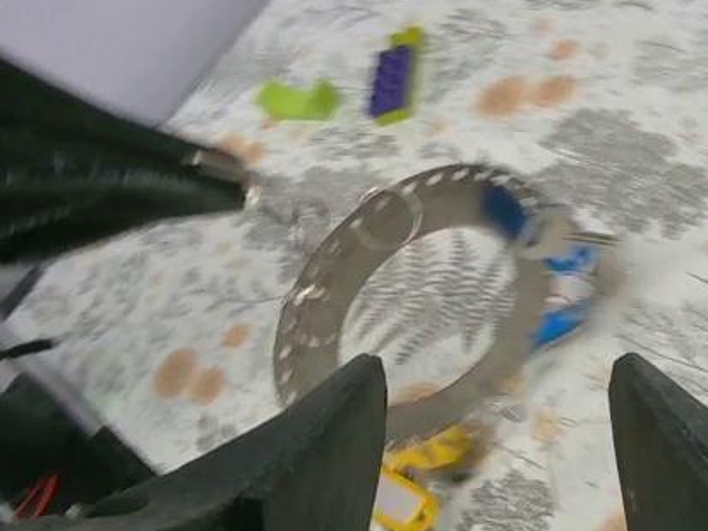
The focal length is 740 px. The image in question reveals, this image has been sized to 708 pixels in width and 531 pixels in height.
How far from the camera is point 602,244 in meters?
0.400

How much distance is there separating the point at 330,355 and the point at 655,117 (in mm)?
281

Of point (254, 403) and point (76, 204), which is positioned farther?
point (254, 403)

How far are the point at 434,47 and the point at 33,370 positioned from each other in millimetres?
417

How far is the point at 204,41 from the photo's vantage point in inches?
35.33

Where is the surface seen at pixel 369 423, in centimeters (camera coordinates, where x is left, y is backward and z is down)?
(-0.3, -13.1, 2.8)

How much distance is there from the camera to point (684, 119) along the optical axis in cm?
41.3

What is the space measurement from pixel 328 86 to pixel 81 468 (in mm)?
335

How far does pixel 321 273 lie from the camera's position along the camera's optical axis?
0.251 metres

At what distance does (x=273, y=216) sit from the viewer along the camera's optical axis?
58.3cm

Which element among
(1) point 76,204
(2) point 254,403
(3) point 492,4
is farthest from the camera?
(3) point 492,4

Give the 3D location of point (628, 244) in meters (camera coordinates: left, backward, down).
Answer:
(-0.151, -0.391, -0.012)

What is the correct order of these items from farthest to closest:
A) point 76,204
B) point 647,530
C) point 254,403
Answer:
point 254,403
point 76,204
point 647,530

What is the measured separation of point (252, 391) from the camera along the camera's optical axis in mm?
502

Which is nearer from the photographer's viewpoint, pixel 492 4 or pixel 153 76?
pixel 492 4

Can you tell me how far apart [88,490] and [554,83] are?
417 millimetres

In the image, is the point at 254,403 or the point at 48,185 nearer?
the point at 48,185

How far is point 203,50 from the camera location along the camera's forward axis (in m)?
0.898

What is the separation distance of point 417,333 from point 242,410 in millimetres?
133

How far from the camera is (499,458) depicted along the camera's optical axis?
14.56 inches

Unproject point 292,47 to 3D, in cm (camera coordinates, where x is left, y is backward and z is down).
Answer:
(5.5, -73.2, -20.8)

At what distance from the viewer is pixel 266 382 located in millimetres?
501

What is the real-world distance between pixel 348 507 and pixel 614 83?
1.372 feet
